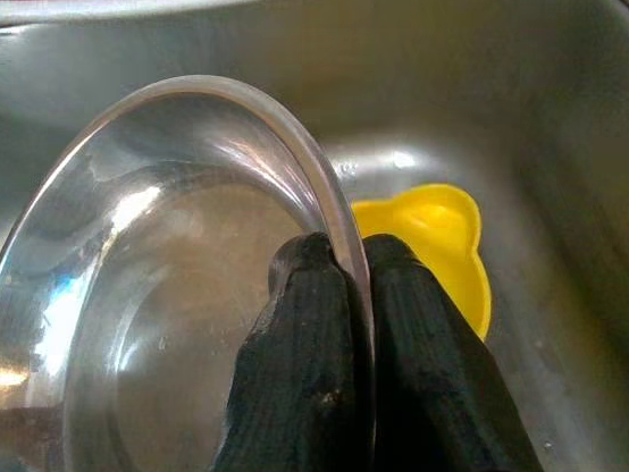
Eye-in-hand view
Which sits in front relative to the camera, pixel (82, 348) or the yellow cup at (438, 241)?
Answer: Pixel (82, 348)
